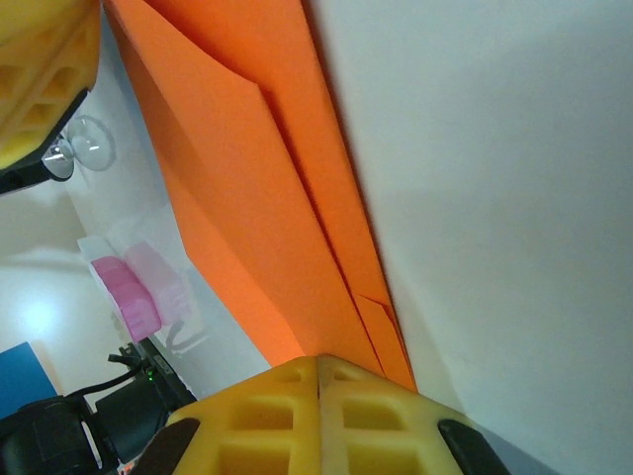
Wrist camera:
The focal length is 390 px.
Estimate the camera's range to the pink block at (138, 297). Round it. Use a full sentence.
The pink block at (138, 297) appears at a camera distance of 11 inches.
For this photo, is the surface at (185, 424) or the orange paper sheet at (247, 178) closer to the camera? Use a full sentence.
Looking at the surface at (185, 424) and the orange paper sheet at (247, 178), what sits nearer the lens is the surface at (185, 424).
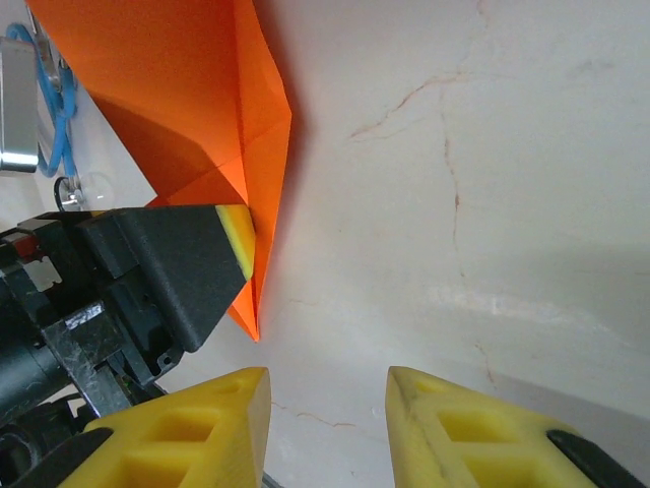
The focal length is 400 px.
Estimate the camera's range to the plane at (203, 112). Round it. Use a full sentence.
The plane at (203, 112) appears at a camera distance of 7 inches.
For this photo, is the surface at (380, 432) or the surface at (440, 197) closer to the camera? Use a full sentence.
Looking at the surface at (380, 432) and the surface at (440, 197), what sits nearer the lens is the surface at (440, 197).
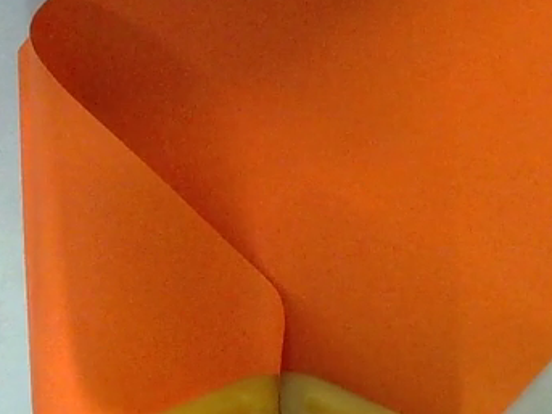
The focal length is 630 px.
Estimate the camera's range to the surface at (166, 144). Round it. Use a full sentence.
The surface at (166, 144) appears at a camera distance of 4 inches.
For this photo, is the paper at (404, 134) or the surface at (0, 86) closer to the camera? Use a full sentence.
Looking at the paper at (404, 134) and the surface at (0, 86), what sits nearer the lens is the paper at (404, 134).
